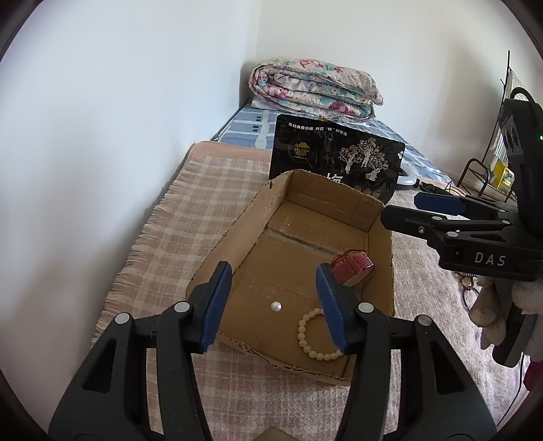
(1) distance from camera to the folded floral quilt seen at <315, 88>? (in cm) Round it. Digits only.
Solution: 94
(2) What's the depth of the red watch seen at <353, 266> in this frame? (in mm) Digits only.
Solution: 198
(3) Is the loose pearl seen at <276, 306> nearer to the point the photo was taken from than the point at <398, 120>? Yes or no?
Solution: Yes
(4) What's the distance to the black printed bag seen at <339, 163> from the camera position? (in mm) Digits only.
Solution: 336
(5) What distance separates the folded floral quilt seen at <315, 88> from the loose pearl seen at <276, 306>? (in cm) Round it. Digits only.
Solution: 108
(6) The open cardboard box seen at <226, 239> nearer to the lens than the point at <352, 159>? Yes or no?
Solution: Yes
